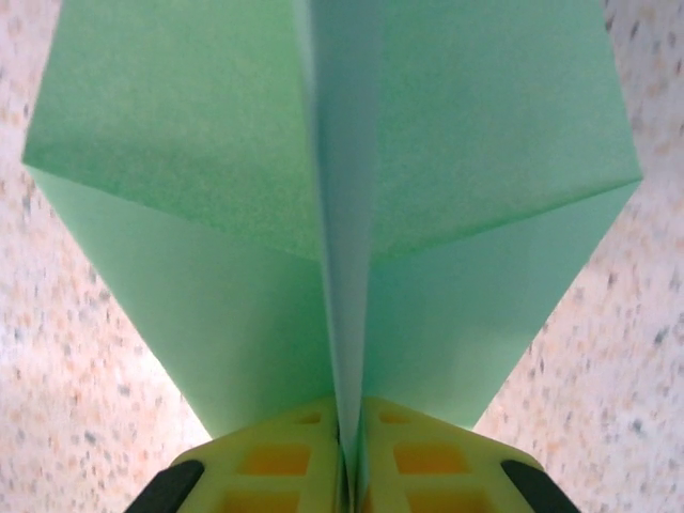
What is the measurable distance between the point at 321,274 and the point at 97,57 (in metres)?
0.053

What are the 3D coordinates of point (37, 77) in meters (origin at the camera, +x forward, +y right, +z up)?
(0.116, -0.086, 0.051)

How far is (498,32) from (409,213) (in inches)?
1.48

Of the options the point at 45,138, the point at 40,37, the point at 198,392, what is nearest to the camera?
the point at 45,138

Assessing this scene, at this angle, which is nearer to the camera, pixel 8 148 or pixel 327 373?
pixel 327 373

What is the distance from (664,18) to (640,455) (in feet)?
0.433

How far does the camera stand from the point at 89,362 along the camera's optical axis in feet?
0.468

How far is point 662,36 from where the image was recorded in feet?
0.338

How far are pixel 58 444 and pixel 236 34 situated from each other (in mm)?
162

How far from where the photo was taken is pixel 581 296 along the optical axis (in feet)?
0.407

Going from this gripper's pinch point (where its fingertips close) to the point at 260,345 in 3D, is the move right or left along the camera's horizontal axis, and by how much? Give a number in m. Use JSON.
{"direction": "left", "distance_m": 0.017}

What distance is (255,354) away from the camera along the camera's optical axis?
3.20 inches

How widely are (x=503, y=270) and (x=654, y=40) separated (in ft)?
0.255

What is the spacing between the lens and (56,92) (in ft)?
0.226

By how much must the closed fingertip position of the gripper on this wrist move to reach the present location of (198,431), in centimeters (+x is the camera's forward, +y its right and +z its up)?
(5.5, -5.3, -2.6)

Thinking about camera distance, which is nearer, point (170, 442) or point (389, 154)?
point (389, 154)

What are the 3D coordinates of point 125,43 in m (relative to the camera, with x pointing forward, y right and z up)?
(0.070, -0.037, 0.037)

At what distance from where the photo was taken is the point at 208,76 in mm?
70

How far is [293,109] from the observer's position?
7.0 centimetres

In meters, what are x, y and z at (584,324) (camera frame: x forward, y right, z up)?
(0.127, 0.073, -0.019)

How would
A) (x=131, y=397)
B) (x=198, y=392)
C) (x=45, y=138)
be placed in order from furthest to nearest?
(x=131, y=397), (x=198, y=392), (x=45, y=138)

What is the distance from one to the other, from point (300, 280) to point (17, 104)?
4.32 inches

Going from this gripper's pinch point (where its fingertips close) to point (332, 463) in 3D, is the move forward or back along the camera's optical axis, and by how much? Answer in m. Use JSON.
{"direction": "back", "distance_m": 0.031}

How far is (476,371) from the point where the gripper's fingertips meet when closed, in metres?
0.031

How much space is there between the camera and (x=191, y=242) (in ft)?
0.227

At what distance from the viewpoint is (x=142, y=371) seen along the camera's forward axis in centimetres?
14.2

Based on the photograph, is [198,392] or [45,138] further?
[198,392]
